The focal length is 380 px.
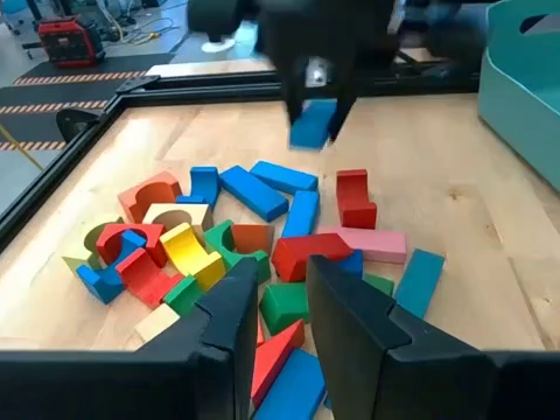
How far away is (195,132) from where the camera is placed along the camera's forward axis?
0.537 meters

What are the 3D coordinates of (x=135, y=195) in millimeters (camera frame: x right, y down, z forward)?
(-152, -15, 386)

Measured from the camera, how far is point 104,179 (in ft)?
1.532

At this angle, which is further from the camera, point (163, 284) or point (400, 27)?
point (163, 284)

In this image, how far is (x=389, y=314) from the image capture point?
0.071 metres

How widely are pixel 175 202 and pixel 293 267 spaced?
0.489 ft

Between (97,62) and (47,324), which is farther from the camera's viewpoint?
(97,62)

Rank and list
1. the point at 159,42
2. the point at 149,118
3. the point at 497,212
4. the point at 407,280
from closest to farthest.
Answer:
the point at 407,280
the point at 497,212
the point at 149,118
the point at 159,42

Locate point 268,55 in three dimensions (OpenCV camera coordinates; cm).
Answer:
(-0.8, -10.0, 24.4)

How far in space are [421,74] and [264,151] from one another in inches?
10.22

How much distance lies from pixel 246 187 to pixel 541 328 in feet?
0.902

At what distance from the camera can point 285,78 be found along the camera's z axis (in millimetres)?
265

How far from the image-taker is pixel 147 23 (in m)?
4.337

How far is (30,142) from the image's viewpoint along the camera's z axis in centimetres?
239.4

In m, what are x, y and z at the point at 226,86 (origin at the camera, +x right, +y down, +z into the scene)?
(-0.086, -0.198, 0.605)

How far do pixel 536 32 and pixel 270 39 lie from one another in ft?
1.339

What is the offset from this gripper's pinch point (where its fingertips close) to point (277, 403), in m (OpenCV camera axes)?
(-0.002, 0.101, 0.126)

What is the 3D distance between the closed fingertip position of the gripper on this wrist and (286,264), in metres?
0.196

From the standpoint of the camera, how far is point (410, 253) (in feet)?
1.111

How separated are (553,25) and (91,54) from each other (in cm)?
384.5

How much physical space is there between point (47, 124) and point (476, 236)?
298.2 cm

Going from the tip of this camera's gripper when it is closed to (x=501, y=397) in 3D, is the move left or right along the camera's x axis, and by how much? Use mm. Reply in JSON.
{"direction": "right", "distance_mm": 21}

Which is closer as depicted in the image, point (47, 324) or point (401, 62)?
point (47, 324)

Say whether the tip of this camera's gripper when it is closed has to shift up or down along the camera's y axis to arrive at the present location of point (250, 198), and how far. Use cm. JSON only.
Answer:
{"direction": "up", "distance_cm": 3.2}

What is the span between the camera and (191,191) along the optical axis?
0.414m

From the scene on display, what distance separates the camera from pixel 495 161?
0.427m

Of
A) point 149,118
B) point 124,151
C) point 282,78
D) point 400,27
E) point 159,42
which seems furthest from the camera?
point 159,42
